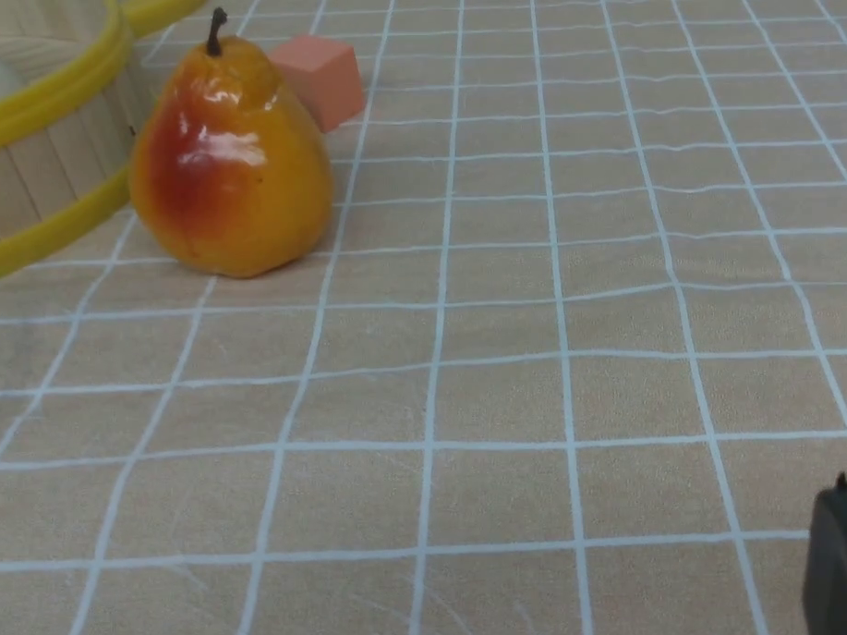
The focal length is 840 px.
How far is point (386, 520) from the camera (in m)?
0.261
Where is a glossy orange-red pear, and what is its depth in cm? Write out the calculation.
Position in the image: (231, 163)
Edge pixels: (154, 236), (296, 97)
Span in pixels = sqrt((296 - 154)^2 + (236 - 97)^2) = 199 px
Physical span: about 8.0 cm
Depth = focal length * physical span / span in pixels = 840 * 8.0 / 199 = 33.8 cm
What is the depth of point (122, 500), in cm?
27.1
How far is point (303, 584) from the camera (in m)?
0.245
